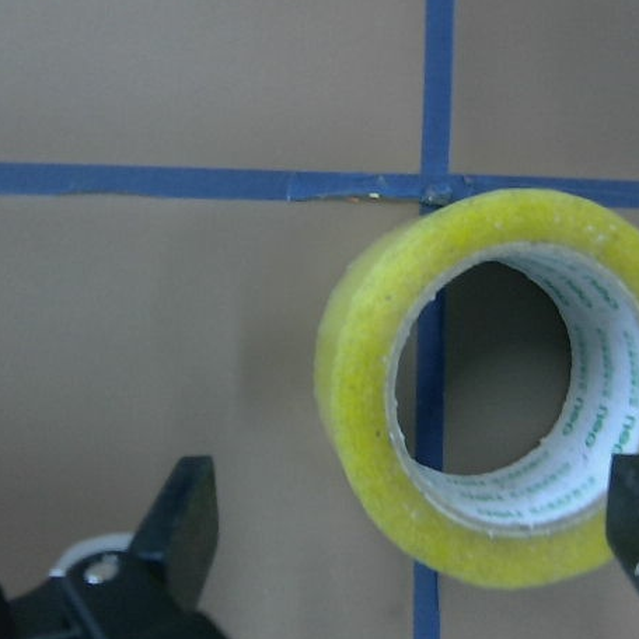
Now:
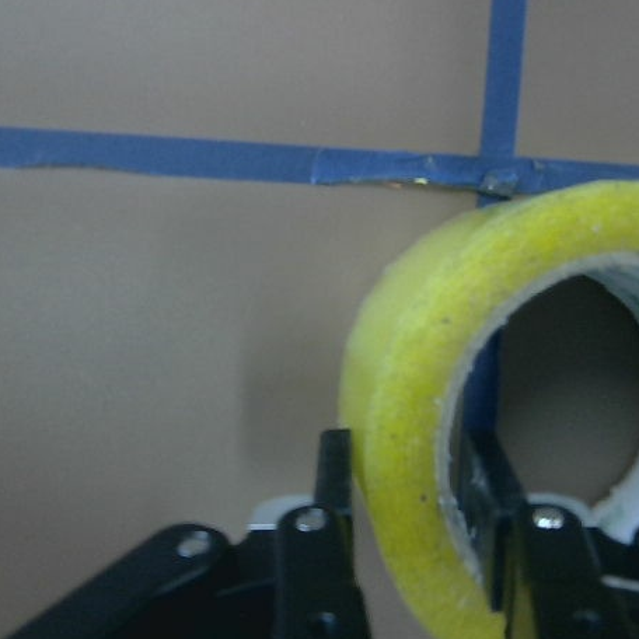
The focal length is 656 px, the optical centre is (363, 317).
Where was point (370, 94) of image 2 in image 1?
[331, 128]
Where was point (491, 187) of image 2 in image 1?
[430, 198]
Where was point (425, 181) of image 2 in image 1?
[377, 195]
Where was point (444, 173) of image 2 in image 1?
[393, 188]
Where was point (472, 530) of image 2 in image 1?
[419, 460]
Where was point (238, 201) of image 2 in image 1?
[230, 215]
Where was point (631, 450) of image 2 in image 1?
[556, 408]
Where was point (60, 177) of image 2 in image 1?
[88, 201]
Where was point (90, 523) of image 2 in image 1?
[117, 479]
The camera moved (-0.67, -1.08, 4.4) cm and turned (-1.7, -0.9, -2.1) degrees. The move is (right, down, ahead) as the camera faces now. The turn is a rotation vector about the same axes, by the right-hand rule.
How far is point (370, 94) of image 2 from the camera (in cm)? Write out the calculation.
In image 1: (331, 128)
Lens distortion: small
Without the rotation = (331, 128) rotated by (1.7, 0.9, 2.1) degrees = (348, 106)
Parallax in x = 348 - 370 = -22 px
Pixels from centre = 348 - 363 = -15 px
Depth = (focal length * move right - pixels from centre * move ahead) / parallax = (656 * (-0.67) - (-15) * 4.4) / (-22) = (-439.52 - (-66)) / (-22) = -373.52 / (-22) = 17.0 cm
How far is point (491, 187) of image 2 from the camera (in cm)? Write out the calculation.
In image 1: (430, 198)
Lens distortion: small
Without the rotation = (430, 198) rotated by (1.7, 0.9, 2.1) degrees = (446, 180)
Parallax in x = 446 - 491 = -45 px
Pixels from centre = 446 - 363 = 83 px
Depth = (focal length * move right - pixels from centre * move ahead) / parallax = (656 * (-0.67) - 83 * 4.4) / (-45) = (-439.52 - 365.2) / (-45) = -804.72 / (-45) = 17.9 cm
